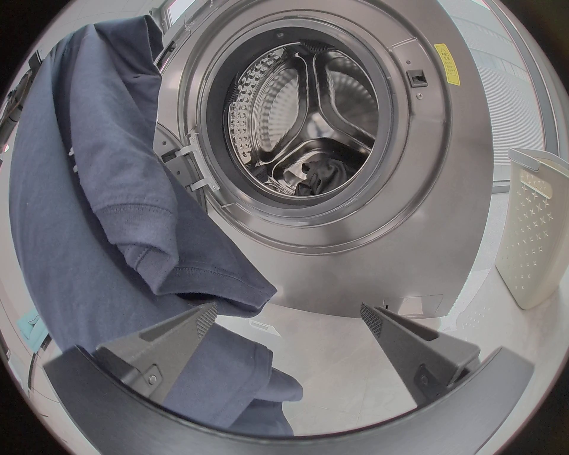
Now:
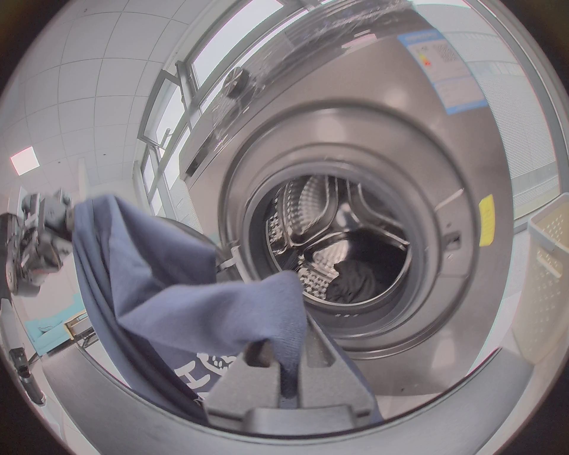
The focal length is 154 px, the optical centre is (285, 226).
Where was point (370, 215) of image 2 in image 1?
[341, 122]
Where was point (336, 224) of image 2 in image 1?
[306, 135]
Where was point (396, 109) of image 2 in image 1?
out of view
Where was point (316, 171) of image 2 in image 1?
[275, 27]
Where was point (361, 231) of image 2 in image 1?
[332, 141]
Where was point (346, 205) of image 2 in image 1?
[317, 115]
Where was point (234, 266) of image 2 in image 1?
[191, 156]
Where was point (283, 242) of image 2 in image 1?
[251, 160]
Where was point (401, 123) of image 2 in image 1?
out of view
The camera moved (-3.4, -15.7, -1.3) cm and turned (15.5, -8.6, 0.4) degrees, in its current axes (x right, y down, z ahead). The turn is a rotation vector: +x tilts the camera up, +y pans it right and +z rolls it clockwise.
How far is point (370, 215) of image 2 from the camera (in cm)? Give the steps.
In image 1: (341, 122)
Lens distortion: too large to triangulate
Depth ≈ 42.3 cm
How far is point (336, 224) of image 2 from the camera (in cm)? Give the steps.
In image 1: (306, 135)
Lens distortion: too large to triangulate
Depth ≈ 48.9 cm
